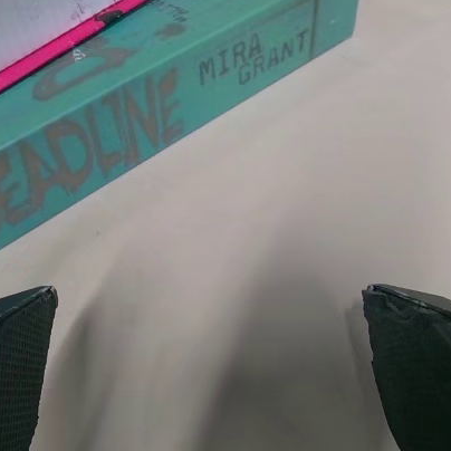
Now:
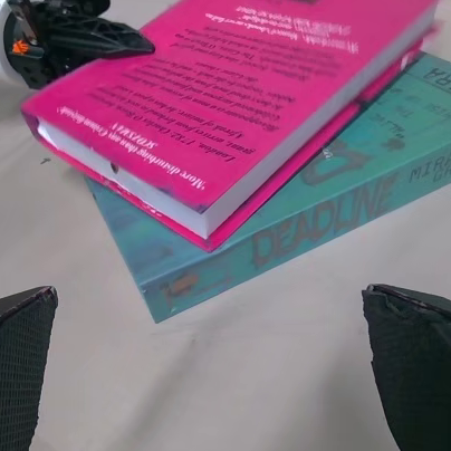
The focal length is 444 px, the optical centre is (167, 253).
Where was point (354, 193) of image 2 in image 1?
[113, 105]
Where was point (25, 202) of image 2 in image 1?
out of view
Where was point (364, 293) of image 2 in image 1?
on the gripper
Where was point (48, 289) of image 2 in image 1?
on the gripper
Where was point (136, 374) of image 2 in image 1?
out of view
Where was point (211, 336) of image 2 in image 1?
out of view
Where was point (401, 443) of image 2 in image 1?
on the gripper
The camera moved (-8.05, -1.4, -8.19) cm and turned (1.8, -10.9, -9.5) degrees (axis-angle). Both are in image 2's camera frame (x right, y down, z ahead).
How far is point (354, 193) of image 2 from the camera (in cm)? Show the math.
In image 1: (113, 105)
Lens distortion: small
With the camera's turn undone = (113, 105) rotated by (-1.8, 10.9, 9.5) degrees = (221, 120)
Parallax in x = 221 - 354 = -133 px
Pixels from centre = 221 - 167 = 54 px
Depth = (focal length * move right - pixels from centre * move ahead) / parallax = (444 * (-8.05) - 54 * (-8.19)) / (-133) = (-3574.2 - (-442.26)) / (-133) = -3131.94 / (-133) = 23.5 cm
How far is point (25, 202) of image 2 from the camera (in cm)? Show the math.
In image 1: out of view, so can't triangulate
Depth: about 33.3 cm
